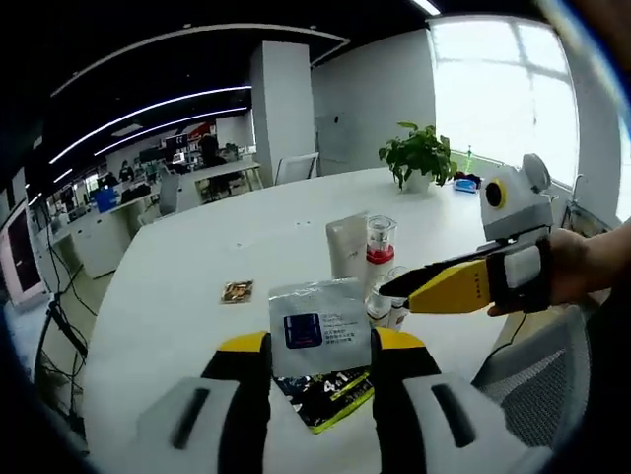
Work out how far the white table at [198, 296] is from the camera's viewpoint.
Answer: 38.0 cm.
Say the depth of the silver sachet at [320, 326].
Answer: 11.8 cm.
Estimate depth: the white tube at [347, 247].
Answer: 22.6 cm.
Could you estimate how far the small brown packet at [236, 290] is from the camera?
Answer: 39.9 cm.
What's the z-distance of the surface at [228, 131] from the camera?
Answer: 500.2 cm.
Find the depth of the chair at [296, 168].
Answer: 133.9 cm.
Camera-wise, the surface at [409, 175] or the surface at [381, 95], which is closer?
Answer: The surface at [409, 175].
